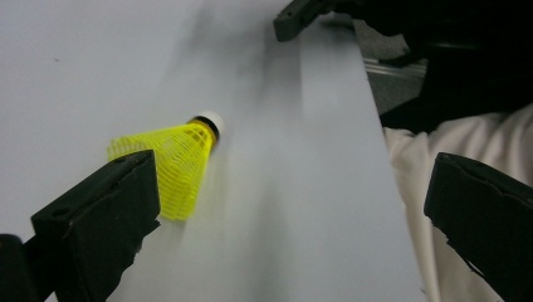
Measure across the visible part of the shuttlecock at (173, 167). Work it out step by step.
Real span ≈ 6.3 cm
Edges: (162, 128), (188, 217)
Span in pixels = √((188 − 162)² + (217 − 128)²) = 93 px
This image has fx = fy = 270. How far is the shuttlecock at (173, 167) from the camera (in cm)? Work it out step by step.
Distance from the camera = focal length × real span ÷ span in pixels = 270 × 6.3 ÷ 93 = 18.3 cm
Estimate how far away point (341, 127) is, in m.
0.25
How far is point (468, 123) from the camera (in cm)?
28.7
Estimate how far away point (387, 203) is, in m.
0.22
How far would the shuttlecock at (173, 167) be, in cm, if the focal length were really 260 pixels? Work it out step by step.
Distance from the camera = focal length × real span ÷ span in pixels = 260 × 6.3 ÷ 93 = 17.6 cm
